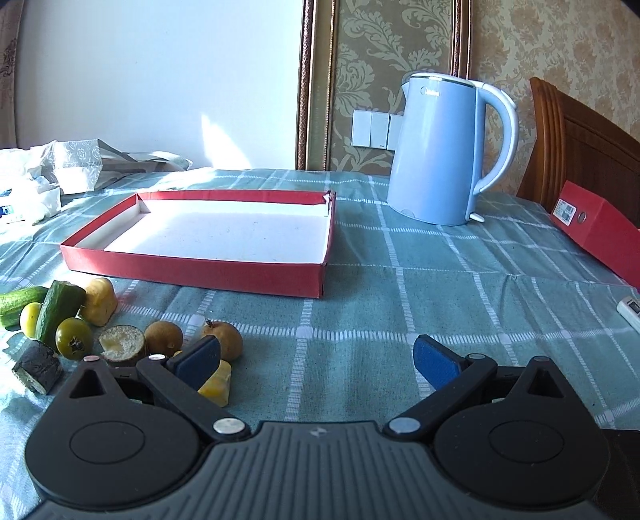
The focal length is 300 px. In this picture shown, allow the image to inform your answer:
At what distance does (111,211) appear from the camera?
0.35 metres

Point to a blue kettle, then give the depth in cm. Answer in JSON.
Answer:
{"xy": [444, 151], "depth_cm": 38.8}

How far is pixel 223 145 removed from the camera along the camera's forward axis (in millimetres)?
768

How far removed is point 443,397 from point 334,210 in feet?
0.97

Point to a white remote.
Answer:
(630,309)

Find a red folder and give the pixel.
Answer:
(599, 232)

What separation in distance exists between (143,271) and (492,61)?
90.9 centimetres

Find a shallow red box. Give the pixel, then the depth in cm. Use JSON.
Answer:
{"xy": [192, 271], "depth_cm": 25.5}

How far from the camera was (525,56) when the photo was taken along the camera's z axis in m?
0.54

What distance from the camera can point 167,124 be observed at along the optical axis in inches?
28.73

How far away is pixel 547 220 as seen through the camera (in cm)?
51.8

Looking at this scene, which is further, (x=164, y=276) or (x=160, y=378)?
(x=164, y=276)

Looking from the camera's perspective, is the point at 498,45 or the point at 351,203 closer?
the point at 351,203

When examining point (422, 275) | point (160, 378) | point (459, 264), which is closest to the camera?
point (160, 378)

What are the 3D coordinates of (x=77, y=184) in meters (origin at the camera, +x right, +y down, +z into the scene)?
(-0.540, -0.186, 0.494)

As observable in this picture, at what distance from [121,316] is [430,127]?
0.45 m

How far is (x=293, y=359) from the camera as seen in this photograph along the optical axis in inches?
8.14

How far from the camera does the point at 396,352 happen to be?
0.709 feet

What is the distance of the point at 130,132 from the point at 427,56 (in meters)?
0.87

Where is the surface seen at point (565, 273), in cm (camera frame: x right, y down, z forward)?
(36.3, 1.0, 32.8)

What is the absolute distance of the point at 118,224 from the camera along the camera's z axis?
0.37 meters
